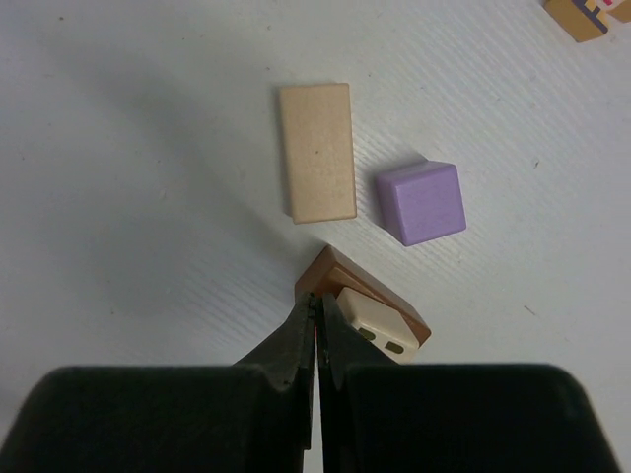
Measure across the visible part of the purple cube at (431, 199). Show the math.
True size ≈ 3.7 cm
Endpoints: (380, 209), (460, 195)
Size in pixels = √((460 − 380)² + (209 − 195)²) = 81 px
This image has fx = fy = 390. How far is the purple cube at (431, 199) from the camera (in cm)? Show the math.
Distance from the camera = focal length × true size ÷ size in pixels = 390 × 3.7 ÷ 81 = 17.8 cm
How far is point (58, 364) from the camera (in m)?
0.19
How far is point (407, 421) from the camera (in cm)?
3.1
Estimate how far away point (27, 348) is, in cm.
19.0
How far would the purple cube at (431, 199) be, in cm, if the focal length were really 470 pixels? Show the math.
Distance from the camera = focal length × true size ÷ size in pixels = 470 × 3.7 ÷ 81 = 21.5 cm
